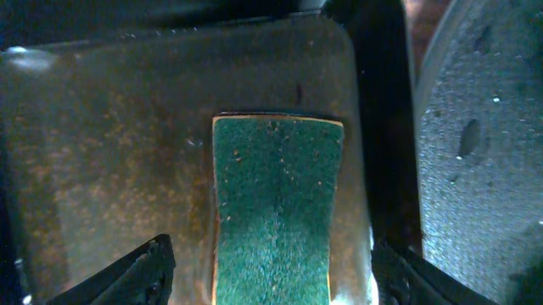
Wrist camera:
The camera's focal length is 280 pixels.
- Which way, up or down in the wrist camera picture, should the jaws move so they point straight at the green sponge at (276, 151)? Reply in plain English.
- Camera frame says up.
- Determine if the end effector, advanced 5cm along its pointing direction, would still be short of the green sponge at (276, 151).
- nope
- Estimate how far the green sponge at (276, 151) sits to the left or right of the gripper tips. Reply in plain English.
- Roughly 0.2cm right for the green sponge at (276, 151).
